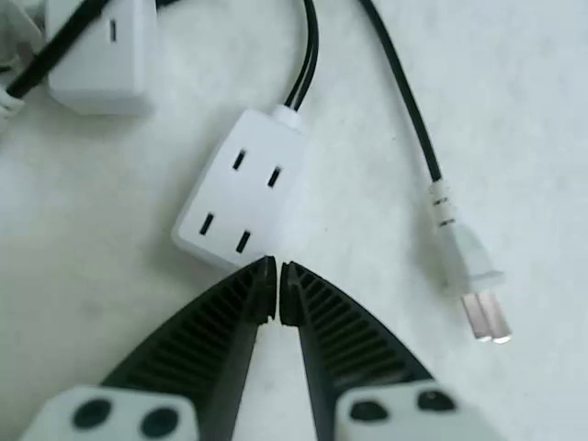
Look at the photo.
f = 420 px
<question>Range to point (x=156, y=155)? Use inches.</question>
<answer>Depth: 5.8 in.</answer>
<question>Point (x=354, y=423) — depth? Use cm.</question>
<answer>Somewhere near 7.0 cm.</answer>
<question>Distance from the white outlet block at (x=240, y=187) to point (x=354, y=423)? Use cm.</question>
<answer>7.4 cm or so.</answer>
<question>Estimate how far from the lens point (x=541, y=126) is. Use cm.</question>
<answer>That's 15.5 cm.</answer>
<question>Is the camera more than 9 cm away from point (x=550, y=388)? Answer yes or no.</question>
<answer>Yes</answer>
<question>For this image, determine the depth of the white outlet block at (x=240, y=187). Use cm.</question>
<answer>12.5 cm, roughly.</answer>
